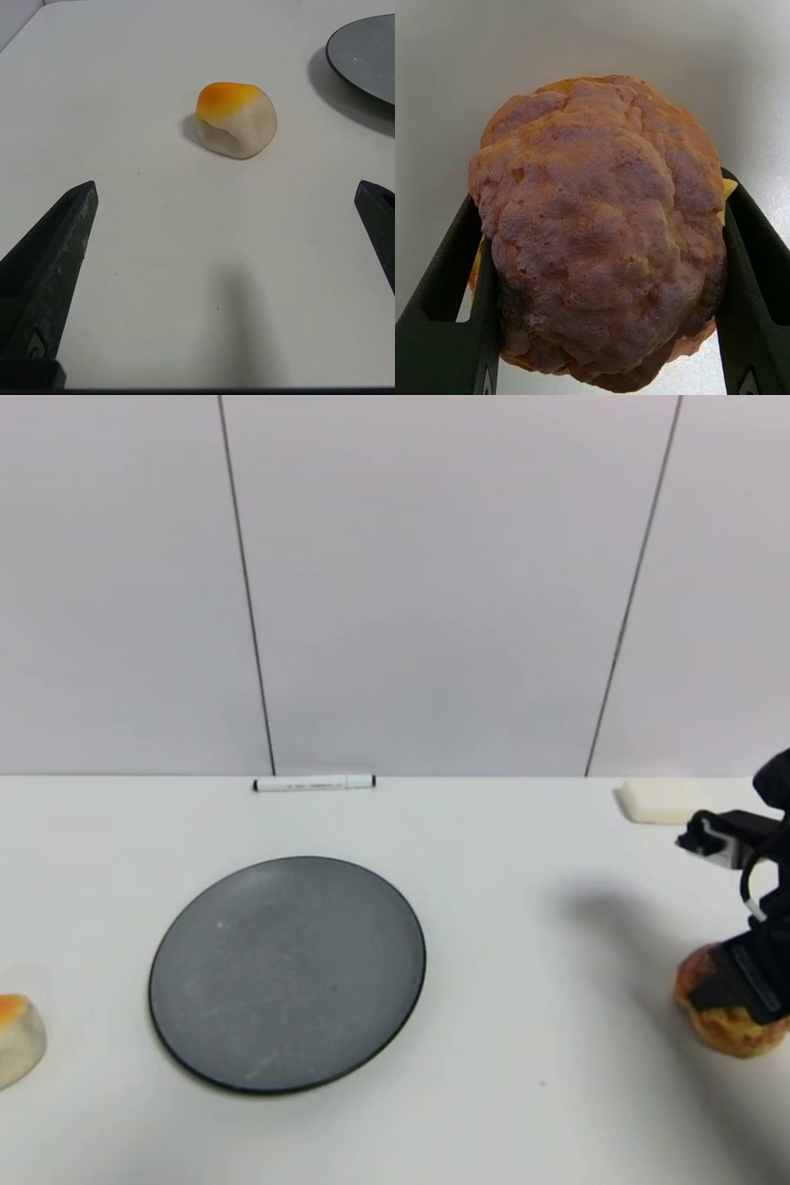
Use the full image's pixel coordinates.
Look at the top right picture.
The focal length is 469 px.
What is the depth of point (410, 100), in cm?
13.9
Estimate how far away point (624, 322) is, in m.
0.100
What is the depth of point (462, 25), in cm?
13.3
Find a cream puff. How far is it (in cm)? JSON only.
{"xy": [600, 232], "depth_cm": 9.6}
